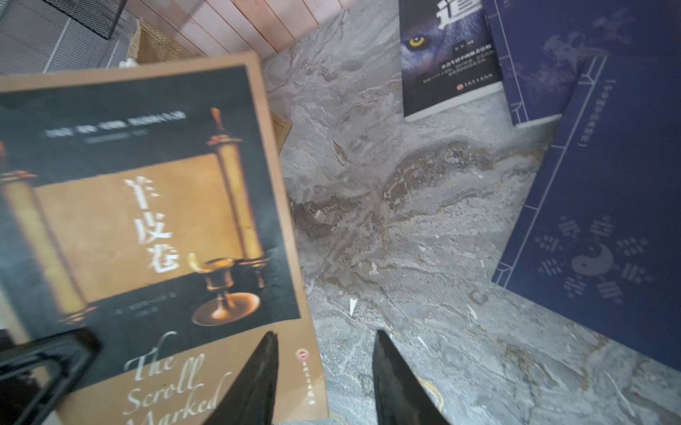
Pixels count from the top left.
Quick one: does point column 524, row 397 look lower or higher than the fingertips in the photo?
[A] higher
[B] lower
[B] lower
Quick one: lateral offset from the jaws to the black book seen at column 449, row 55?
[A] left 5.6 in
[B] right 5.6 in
[B] right 5.6 in
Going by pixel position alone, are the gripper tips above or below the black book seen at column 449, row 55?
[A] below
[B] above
[A] below
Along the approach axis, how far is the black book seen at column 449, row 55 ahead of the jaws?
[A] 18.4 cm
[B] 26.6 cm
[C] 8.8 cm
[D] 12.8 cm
[B] 26.6 cm
